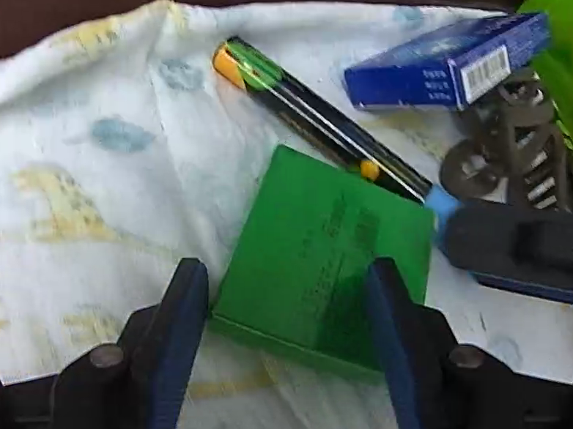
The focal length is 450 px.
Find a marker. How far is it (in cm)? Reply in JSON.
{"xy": [313, 117], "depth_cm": 16.4}
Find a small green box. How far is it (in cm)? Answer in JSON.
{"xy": [317, 226], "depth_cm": 12.9}
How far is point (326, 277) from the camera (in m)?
0.120
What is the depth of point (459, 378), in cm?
6.9
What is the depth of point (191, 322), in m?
0.100
